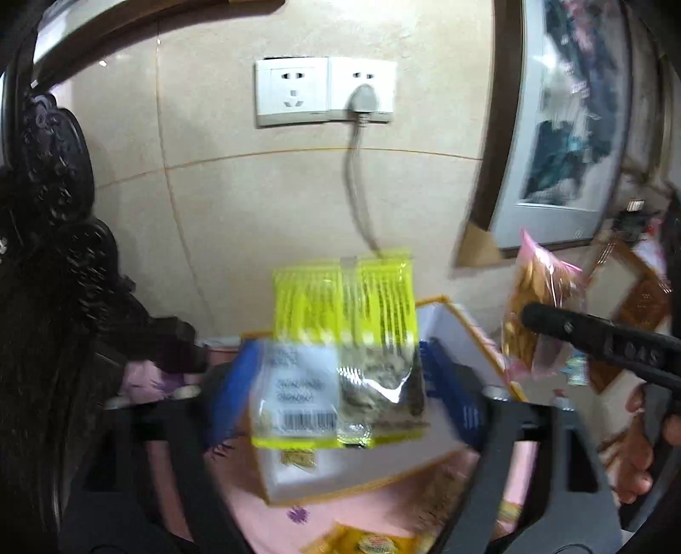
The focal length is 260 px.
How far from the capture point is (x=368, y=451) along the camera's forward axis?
30.6 cm

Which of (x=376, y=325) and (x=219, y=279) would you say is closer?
(x=376, y=325)

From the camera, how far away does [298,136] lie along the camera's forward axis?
29.4 centimetres

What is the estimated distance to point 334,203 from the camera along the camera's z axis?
36.5 centimetres

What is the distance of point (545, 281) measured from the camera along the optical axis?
13.1 centimetres

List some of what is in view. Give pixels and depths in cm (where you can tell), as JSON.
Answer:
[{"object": "pink flowered cloth", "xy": [297, 512]}, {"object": "pink bag", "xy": [540, 279], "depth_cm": 13.3}, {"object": "framed painting", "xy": [566, 127]}, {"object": "plugged cable", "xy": [362, 98]}, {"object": "yellow snack packet", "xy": [344, 336], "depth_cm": 11.4}]

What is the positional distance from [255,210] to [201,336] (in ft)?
0.95

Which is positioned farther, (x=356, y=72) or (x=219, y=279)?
(x=219, y=279)

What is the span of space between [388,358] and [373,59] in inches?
13.17

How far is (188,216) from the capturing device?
1.042ft

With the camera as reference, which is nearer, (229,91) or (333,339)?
(333,339)

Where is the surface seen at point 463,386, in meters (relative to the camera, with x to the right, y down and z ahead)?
(0.043, 0.039, 0.077)

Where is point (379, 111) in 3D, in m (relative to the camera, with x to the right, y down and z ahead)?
(0.051, -0.205, 0.288)

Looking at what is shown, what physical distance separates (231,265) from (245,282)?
39mm

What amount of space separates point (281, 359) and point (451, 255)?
1.488 feet

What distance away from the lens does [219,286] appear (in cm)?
40.0

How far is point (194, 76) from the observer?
0.690ft

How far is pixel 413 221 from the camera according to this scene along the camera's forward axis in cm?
41.5
